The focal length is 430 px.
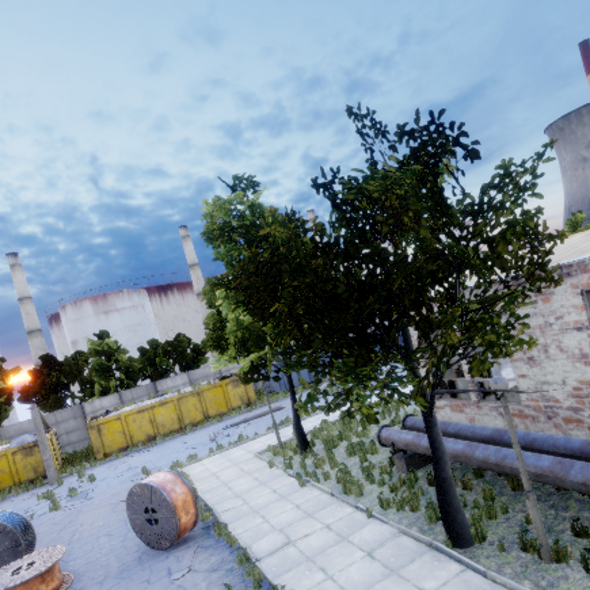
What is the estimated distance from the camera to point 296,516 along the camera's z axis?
12146 mm

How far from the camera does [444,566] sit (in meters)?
8.07

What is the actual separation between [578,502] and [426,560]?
3601 millimetres

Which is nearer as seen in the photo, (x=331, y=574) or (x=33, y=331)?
(x=331, y=574)

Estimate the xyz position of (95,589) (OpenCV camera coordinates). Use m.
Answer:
(-5.27, 7.84, 11.22)

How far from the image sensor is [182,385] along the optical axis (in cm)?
3888

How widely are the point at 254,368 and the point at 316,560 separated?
8.67 metres

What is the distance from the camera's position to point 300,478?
46.3ft

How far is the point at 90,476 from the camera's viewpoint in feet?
75.6

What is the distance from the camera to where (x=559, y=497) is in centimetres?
929

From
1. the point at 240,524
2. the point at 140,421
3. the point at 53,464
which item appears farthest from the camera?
the point at 140,421

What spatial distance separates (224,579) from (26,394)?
3434 cm

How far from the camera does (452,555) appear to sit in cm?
819

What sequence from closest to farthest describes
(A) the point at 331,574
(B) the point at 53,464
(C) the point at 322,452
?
1. (A) the point at 331,574
2. (C) the point at 322,452
3. (B) the point at 53,464

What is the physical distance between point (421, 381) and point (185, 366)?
132 feet

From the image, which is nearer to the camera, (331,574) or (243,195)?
(331,574)

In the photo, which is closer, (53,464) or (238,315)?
(238,315)

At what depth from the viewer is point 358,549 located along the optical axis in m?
9.49

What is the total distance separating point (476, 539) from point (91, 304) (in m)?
65.6

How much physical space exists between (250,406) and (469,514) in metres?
25.2

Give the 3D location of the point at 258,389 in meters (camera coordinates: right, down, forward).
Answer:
(-3.22, 8.64, 38.48)

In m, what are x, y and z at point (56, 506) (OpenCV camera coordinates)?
(-10.93, 9.79, 19.75)

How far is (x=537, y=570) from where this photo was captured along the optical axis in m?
7.23
